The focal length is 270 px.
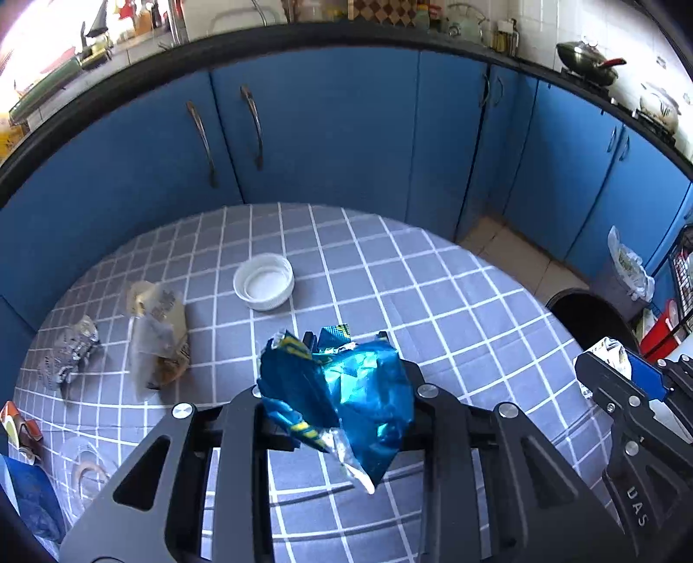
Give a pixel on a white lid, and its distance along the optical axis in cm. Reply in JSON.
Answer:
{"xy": [263, 288], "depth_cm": 16.9}

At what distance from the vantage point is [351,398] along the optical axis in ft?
0.203

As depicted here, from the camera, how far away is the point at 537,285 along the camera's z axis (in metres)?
0.910

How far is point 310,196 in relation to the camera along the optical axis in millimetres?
405

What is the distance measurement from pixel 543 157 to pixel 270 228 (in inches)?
44.18

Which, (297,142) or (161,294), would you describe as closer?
(161,294)

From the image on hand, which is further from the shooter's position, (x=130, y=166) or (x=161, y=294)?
(x=130, y=166)

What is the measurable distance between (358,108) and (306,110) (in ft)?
0.320

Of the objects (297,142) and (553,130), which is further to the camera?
(553,130)

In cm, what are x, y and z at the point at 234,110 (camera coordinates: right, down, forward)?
(-12.7, -19.3, 24.1)

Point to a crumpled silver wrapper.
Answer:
[69,355]

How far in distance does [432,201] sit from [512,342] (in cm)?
63.6

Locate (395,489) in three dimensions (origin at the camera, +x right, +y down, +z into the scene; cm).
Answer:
(2.3, 9.8, 9.5)

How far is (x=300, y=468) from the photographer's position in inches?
4.09

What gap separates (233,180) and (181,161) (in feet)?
0.251

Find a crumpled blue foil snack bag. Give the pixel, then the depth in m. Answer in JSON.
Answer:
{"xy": [347, 390], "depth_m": 0.063}

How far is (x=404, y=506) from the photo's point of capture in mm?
89

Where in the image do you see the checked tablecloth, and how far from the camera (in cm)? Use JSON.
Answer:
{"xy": [455, 312], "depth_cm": 15.7}

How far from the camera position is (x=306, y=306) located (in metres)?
0.164

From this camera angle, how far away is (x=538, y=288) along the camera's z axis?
89.8 centimetres

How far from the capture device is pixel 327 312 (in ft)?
0.528
